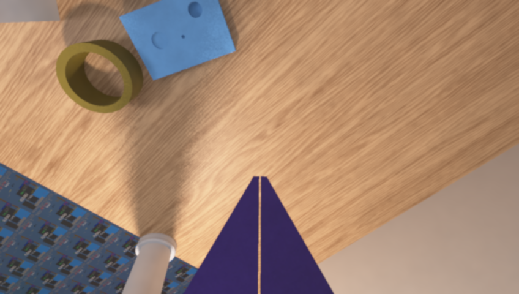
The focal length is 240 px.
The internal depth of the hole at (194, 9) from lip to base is 1cm.
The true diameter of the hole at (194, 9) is 2cm.
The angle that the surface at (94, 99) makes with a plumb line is 0 degrees.
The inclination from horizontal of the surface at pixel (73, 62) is 90 degrees.
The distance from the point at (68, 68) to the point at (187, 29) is 17cm.
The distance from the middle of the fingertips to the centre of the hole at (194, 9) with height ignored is 11cm.
